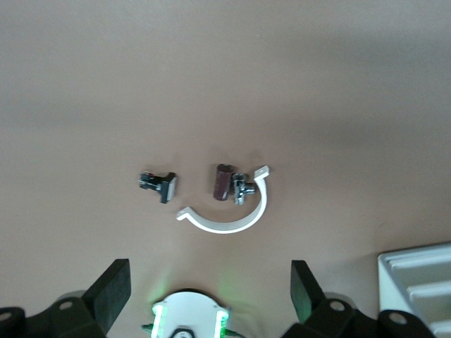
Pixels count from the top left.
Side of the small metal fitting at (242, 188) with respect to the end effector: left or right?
right
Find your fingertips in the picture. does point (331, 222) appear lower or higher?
higher
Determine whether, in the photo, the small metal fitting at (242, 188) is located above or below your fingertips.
above
